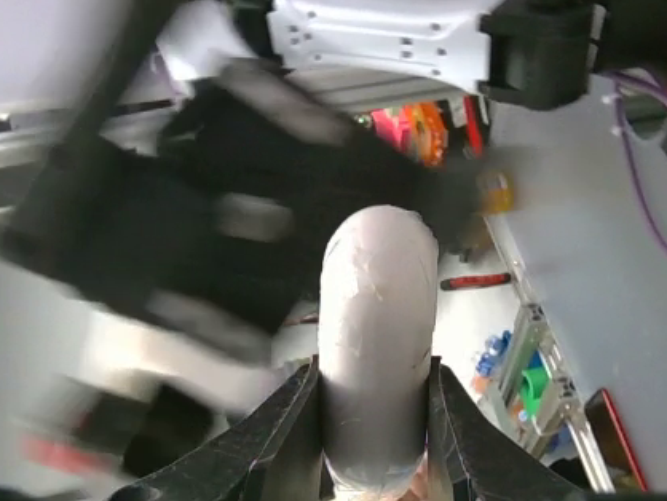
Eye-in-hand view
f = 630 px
From where the picture was taken, the point at (x=165, y=417) is about 24.3cm away.
From where the picture was taken, the point at (x=257, y=138) is about 22.3cm away.
From where the picture was taken, the point at (x=334, y=339) is about 12.8cm away.
From where the picture was taken, the point at (x=7, y=463) is about 265.7cm away.
